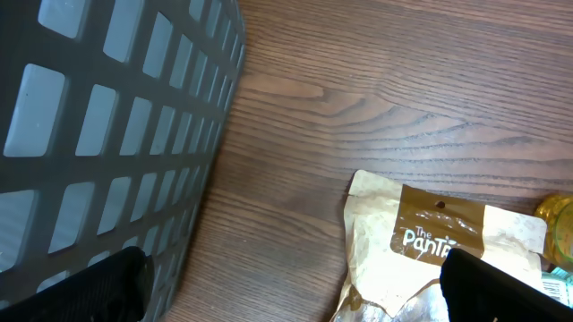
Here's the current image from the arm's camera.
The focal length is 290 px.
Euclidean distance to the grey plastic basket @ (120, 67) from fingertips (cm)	11
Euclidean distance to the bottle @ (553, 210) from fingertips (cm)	25
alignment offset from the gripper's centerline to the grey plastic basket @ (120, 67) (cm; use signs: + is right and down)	(-7, -5)
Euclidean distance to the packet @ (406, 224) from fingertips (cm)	18
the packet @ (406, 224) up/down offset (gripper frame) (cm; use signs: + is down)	8
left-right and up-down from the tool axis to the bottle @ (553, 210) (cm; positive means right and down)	(21, 6)
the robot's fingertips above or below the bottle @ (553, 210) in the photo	below
